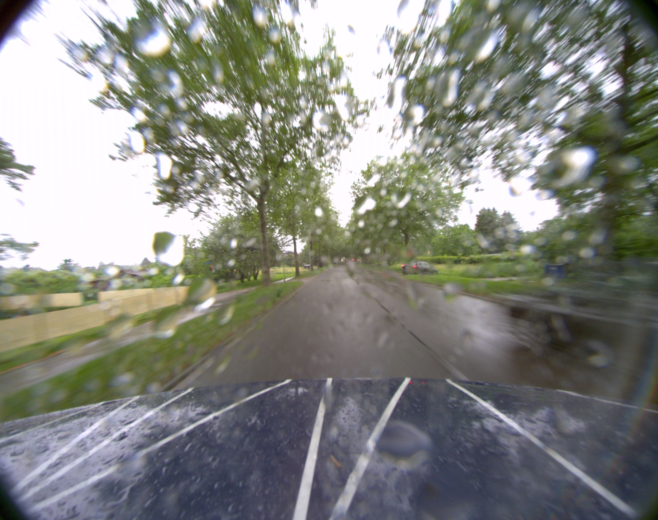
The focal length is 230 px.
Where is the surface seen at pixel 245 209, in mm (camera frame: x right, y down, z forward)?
(-5958, -3721, 16316)

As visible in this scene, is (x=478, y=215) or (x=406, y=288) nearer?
(x=406, y=288)

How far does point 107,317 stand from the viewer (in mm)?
10923

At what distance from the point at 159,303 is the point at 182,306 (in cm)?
211

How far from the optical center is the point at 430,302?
8.94m

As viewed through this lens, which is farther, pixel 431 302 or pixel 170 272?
pixel 170 272

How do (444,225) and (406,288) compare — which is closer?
(406,288)

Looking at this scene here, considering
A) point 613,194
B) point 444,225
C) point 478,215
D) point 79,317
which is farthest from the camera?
point 478,215

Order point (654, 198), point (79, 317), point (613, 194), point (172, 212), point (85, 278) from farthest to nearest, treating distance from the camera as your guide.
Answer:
point (85, 278)
point (654, 198)
point (172, 212)
point (79, 317)
point (613, 194)

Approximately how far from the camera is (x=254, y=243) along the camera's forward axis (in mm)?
30188

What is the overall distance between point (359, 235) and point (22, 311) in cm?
4262

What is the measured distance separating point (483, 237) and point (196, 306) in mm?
71765

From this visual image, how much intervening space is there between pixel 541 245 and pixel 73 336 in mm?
31477

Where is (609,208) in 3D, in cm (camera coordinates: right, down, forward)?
(972, -188, 803)

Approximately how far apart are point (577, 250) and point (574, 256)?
0.48 m

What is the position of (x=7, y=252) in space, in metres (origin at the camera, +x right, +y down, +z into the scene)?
(-24.23, -0.75, 17.36)

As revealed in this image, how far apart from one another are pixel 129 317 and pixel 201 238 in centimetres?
2060

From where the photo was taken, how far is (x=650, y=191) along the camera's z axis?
17.3 metres

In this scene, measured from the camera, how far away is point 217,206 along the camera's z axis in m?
12.0

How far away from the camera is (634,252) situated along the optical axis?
1425 centimetres

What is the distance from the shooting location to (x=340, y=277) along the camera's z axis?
79.8ft

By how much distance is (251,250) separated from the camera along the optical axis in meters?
33.0

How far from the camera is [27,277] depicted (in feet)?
90.2
